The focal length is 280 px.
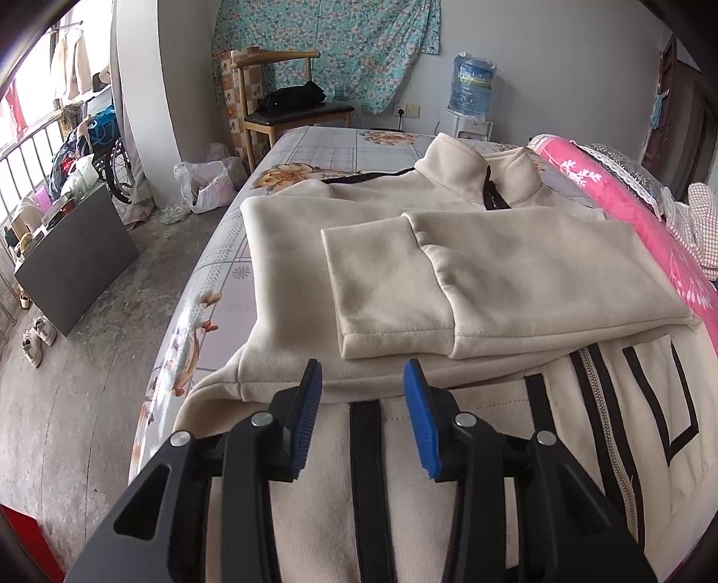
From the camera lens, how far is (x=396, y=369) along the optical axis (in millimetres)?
141

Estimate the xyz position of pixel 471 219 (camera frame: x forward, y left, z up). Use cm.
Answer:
(21.9, -9.8, 7.1)

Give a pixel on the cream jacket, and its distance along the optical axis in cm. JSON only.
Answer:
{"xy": [449, 278], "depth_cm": 17.0}

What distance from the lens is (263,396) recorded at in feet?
0.406

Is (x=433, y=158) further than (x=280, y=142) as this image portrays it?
No

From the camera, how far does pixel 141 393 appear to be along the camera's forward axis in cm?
58.5

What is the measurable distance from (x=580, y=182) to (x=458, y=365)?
0.581 metres

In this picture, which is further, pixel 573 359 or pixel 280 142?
pixel 280 142

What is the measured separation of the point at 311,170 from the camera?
0.332 metres

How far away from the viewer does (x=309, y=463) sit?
116mm

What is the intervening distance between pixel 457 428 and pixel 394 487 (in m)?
0.063

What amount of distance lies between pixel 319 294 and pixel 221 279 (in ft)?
0.299

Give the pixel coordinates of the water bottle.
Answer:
(471, 88)

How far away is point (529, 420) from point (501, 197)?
0.271 meters

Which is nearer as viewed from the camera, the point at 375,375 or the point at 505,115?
the point at 375,375

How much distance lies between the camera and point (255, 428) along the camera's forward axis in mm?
71

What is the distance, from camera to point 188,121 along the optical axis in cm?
99.5

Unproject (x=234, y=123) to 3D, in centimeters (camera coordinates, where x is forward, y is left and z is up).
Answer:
(122.4, 71.6, 102.6)

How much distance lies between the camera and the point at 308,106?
0.953 metres
